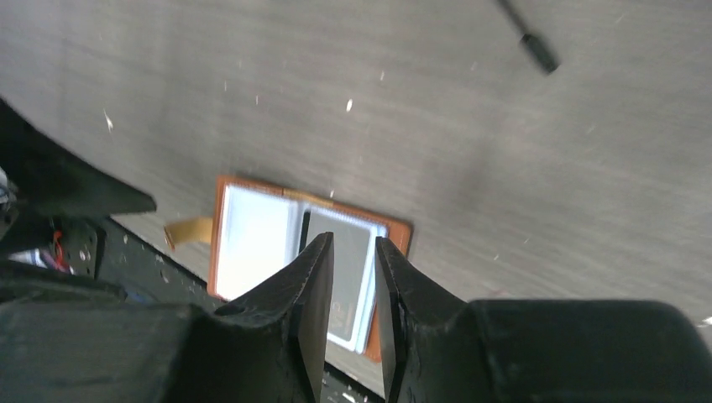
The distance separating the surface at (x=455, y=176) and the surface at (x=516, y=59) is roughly 7 cm.
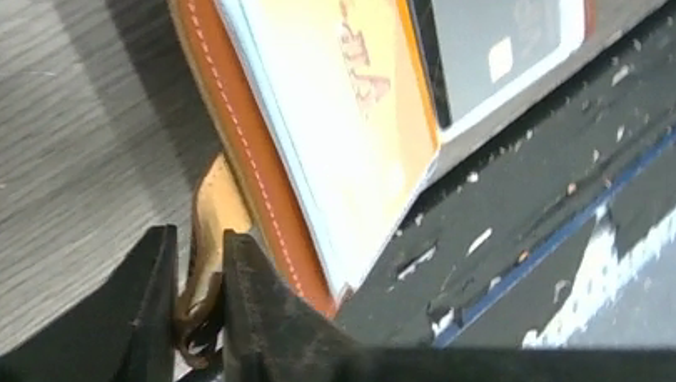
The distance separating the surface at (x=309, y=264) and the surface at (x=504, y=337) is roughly 16 cm.
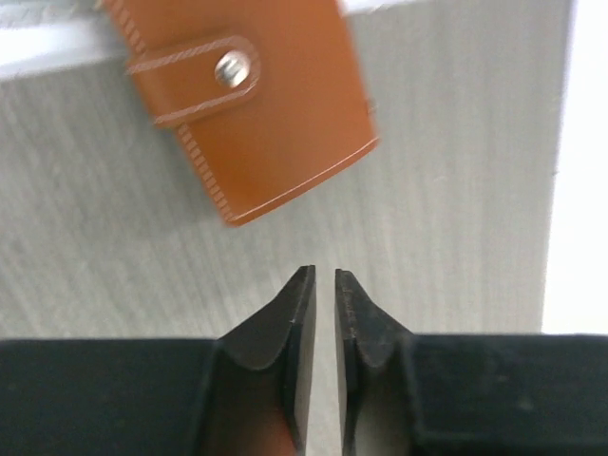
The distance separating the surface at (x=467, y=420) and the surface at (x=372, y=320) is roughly 6 cm.
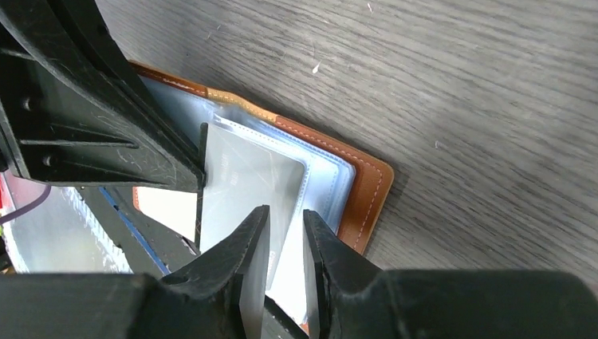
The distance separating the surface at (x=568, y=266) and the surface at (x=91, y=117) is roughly 19 cm.
